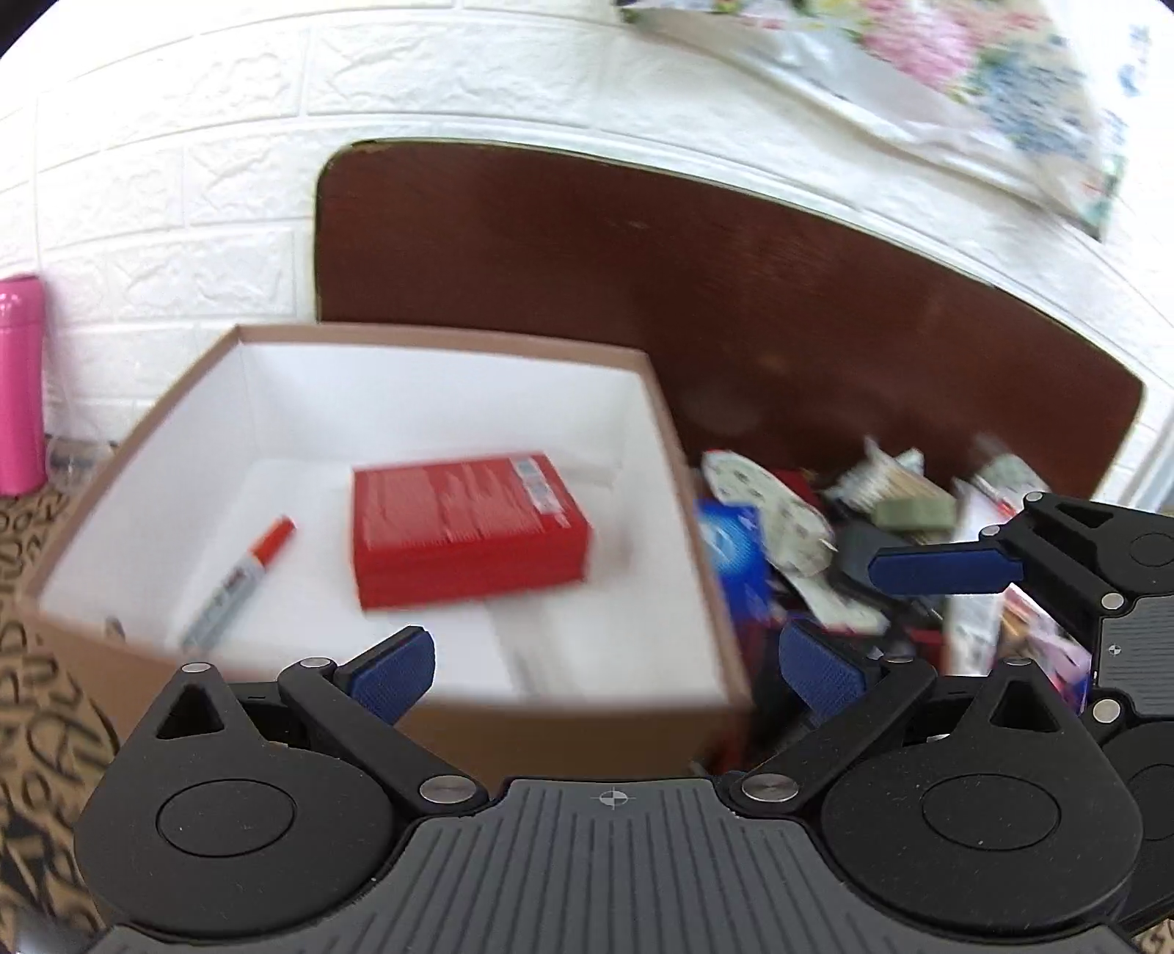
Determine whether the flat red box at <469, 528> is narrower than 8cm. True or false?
false
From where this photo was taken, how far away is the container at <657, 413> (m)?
About 0.318m from the camera.
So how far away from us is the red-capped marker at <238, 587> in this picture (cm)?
It's about 28.8cm away.
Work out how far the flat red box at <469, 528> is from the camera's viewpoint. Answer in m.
About 0.303m.
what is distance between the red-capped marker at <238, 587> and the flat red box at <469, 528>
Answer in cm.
Close to 16.2cm.
